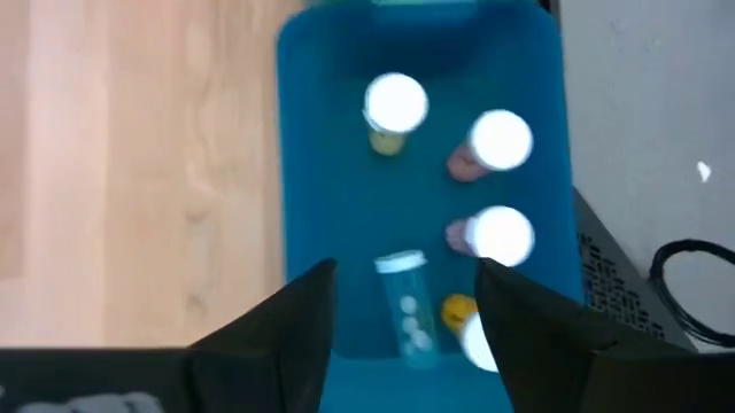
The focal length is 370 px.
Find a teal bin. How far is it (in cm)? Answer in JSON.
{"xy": [371, 204], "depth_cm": 22.3}
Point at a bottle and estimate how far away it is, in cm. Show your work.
Position in the image: (399, 265)
Edge pixels: (392, 316), (430, 305)
Span in pixels = sqrt((430 - 392)^2 + (316 - 305)^2) = 40 px
Real span ≈ 2.2 cm
Depth = focal length * real span / span in pixels = 370 * 2.2 / 40 = 20.4 cm
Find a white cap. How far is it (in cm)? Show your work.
Position in the image: (501, 137)
Edge pixels: (469, 140), (532, 140)
Span in pixels = 532 - 469 = 63 px
Real span ≈ 2.7 cm
Depth = focal length * real span / span in pixels = 370 * 2.7 / 63 = 15.9 cm
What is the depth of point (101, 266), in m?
0.217
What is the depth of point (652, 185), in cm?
108.3
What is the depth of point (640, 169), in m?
1.086
